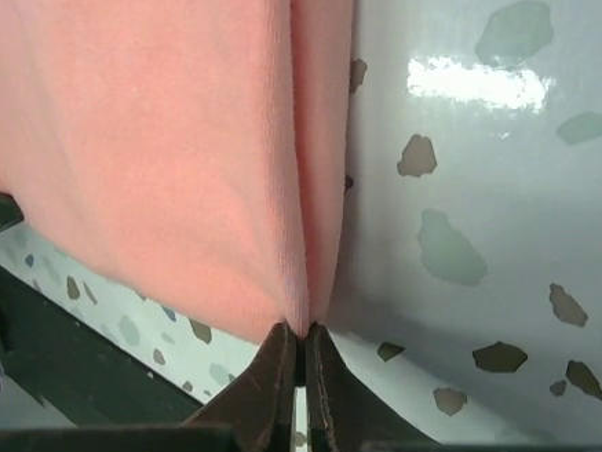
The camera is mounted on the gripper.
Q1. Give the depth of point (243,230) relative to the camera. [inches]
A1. It's roughly 5.5 in from the lens.

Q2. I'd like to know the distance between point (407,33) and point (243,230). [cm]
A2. About 6.1 cm apart.

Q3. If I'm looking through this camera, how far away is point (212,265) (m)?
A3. About 0.158 m.

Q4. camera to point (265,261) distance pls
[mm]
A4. Close to 135 mm.

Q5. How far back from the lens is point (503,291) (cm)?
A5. Close to 11.9 cm.

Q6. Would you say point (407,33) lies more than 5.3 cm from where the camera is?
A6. Yes

